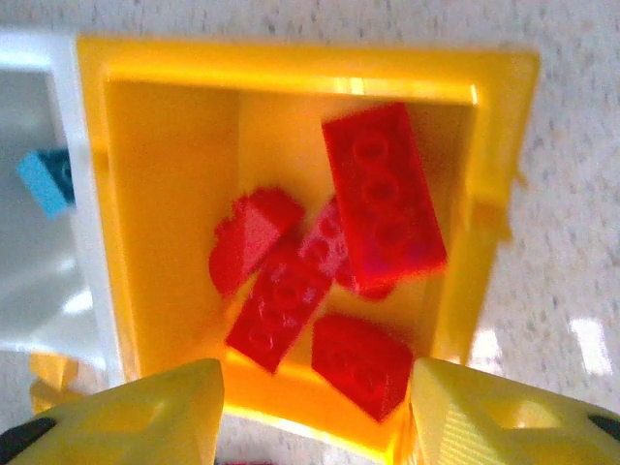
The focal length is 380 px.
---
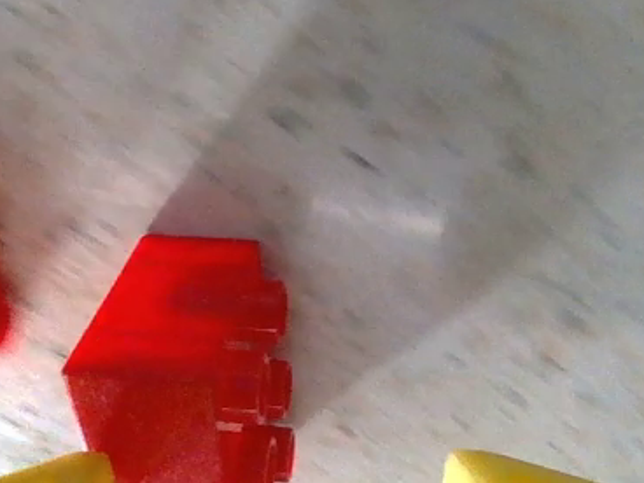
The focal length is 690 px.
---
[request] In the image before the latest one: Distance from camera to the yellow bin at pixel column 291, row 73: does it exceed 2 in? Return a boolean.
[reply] True
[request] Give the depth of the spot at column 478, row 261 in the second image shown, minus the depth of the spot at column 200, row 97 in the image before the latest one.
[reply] -1.8 in.
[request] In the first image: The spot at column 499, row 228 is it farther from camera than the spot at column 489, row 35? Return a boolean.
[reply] False
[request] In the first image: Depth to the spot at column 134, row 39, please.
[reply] Approximately 4.1 in.
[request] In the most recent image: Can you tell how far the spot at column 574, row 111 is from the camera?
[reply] Approximately 3.5 in.
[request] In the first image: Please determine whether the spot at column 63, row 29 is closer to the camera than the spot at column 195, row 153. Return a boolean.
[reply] False
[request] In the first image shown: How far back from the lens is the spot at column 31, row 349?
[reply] Approximately 8.9 in.
